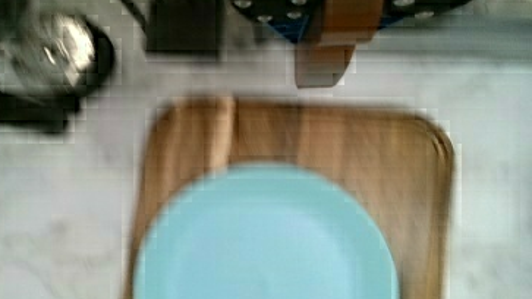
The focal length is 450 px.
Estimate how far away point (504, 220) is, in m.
0.453
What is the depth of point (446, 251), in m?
0.447
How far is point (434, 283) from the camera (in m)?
0.442
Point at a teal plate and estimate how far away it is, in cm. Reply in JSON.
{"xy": [266, 257], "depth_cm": 45.5}
